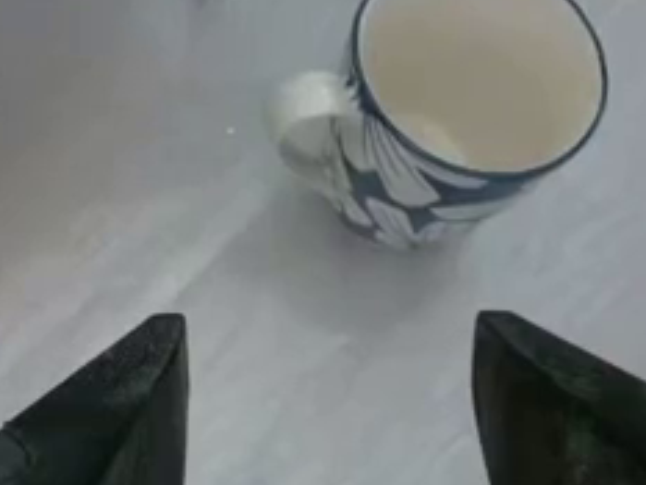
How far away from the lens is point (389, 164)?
291 mm

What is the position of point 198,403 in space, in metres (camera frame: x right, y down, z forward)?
(-0.048, 0.061, 0.344)

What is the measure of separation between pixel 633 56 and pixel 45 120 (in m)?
0.275

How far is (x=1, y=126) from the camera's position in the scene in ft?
1.196

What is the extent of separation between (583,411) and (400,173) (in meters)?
0.215

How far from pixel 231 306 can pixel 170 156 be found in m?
0.069

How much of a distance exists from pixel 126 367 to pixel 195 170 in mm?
293

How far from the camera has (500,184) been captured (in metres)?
0.281

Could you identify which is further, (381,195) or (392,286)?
(392,286)

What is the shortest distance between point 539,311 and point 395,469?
0.091 meters

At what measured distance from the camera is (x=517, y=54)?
303 mm

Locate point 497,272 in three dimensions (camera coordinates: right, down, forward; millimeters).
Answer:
(72, 13, 385)

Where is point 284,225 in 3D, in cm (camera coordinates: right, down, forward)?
(-1.7, -0.7, 37.4)

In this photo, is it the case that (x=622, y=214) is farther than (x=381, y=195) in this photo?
Yes

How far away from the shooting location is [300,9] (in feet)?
1.345

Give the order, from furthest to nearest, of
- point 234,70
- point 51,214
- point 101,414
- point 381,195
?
1. point 234,70
2. point 51,214
3. point 381,195
4. point 101,414

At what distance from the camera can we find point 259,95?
391 mm

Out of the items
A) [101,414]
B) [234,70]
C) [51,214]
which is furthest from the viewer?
[234,70]

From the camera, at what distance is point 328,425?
35.0 cm

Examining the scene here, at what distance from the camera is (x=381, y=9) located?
0.292 metres

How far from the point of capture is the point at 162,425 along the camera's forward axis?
0.282ft

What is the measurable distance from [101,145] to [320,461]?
0.156 meters

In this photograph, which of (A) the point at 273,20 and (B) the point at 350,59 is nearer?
(B) the point at 350,59
